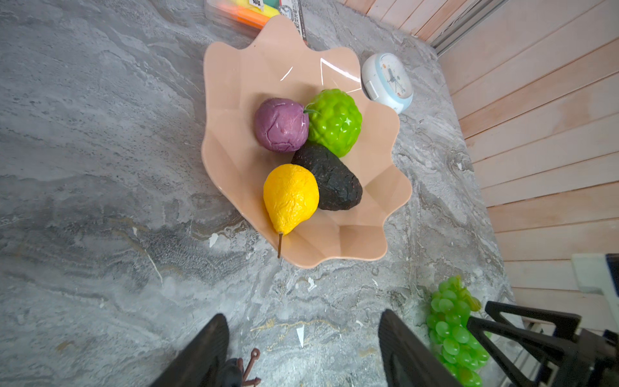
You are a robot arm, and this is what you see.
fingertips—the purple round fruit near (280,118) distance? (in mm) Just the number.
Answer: 170
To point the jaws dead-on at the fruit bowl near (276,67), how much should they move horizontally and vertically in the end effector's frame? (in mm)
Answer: left by 27 and up by 102
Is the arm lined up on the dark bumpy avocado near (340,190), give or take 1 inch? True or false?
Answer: false
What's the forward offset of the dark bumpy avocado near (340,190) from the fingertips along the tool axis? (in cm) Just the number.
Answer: 14.9
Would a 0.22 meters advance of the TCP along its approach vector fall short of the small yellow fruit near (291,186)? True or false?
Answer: false
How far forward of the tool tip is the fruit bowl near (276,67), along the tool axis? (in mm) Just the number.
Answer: 222
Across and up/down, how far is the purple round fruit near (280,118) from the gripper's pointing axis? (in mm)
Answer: left by 19 and up by 59
